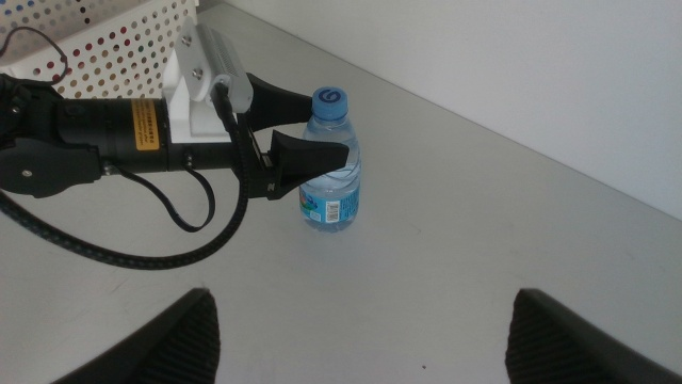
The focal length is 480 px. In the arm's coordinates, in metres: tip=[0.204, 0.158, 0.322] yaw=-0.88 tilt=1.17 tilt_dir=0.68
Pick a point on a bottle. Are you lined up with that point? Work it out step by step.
Bottle: at (333, 189)
Going straight down, the gripper lands: below the picture
Error right in the picture ≈ -0.008 m
Error up in the picture ≈ 0.276 m
Picture right, in the arm's axes = (cos(yaw), sin(yaw)) = (cos(-0.88), sin(-0.88)) = (0.637, -0.771)
Picture up, in the arm's axes = (-sin(yaw), cos(yaw)) = (0.771, 0.637)
Move = error right * picture right + error up * picture up = -0.008 * (0.637, -0.771) + 0.276 * (0.771, 0.637) = (0.208, 0.182) m
New position = tip + move = (0.204, 0.158) + (0.208, 0.182) = (0.412, 0.340) m
Distance to move = sqrt(0.208^2 + 0.182^2) = 0.276 m
Lined up (within 0.02 m)? 0.276 >= 0.02, so no
